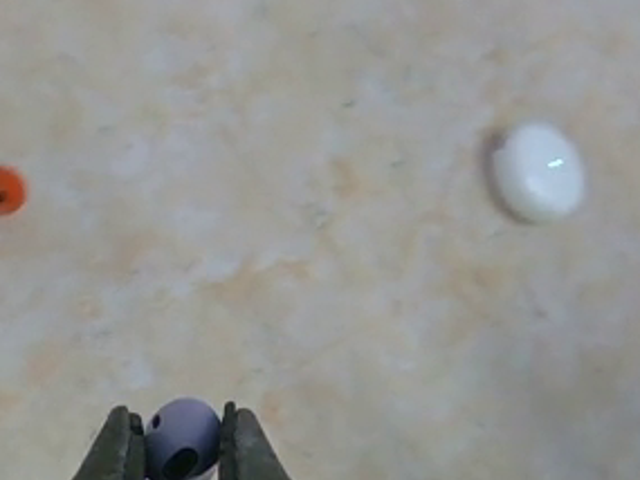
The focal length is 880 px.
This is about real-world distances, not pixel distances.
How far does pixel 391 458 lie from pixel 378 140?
0.143 meters

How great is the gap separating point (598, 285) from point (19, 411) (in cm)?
30.4

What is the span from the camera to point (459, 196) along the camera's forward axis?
42.5 centimetres

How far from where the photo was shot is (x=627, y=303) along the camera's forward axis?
472 millimetres

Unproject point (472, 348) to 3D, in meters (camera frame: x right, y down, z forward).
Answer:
(0.066, 0.048, 0.397)

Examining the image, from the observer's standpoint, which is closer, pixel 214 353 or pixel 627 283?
pixel 214 353

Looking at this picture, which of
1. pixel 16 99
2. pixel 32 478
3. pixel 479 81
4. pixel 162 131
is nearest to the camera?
pixel 32 478

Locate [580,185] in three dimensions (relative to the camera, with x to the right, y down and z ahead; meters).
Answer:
(0.123, -0.025, 0.449)

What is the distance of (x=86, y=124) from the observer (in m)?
0.320

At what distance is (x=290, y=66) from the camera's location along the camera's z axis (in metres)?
0.391

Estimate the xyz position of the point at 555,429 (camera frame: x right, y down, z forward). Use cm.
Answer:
(10.5, 8.6, 41.0)

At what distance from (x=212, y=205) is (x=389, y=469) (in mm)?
125

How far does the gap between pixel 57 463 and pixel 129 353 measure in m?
0.047

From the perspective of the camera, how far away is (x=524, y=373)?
1.346 ft

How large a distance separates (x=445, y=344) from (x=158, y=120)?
15.6cm

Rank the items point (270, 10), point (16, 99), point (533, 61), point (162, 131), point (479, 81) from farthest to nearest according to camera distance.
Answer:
point (533, 61), point (479, 81), point (270, 10), point (162, 131), point (16, 99)

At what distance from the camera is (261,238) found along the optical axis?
1.147 ft

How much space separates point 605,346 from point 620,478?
64 mm

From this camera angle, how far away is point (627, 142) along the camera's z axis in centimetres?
51.9

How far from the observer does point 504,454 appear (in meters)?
0.386

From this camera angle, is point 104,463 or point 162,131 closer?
point 104,463

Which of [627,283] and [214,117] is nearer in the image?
[214,117]

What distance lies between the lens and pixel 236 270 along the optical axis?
33.7 cm
